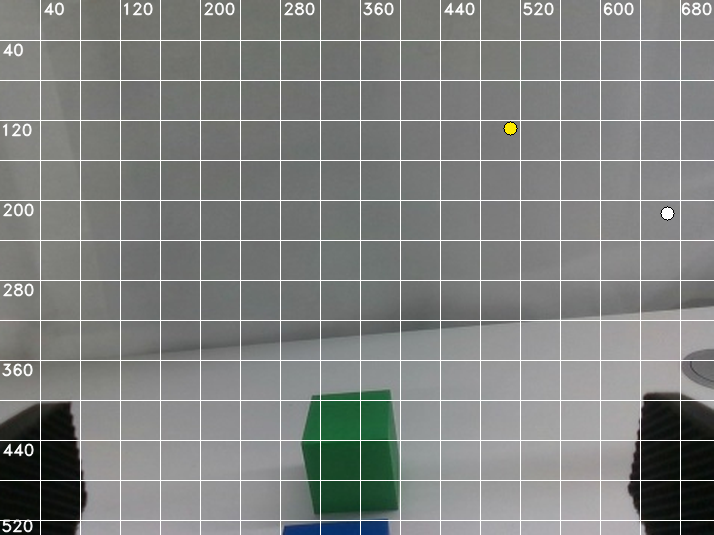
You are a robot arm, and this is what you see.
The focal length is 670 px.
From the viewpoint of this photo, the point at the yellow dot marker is 55.7 centimetres away.
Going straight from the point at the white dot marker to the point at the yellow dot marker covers 16.1 centimetres.
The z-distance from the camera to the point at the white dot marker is 59.6 centimetres.
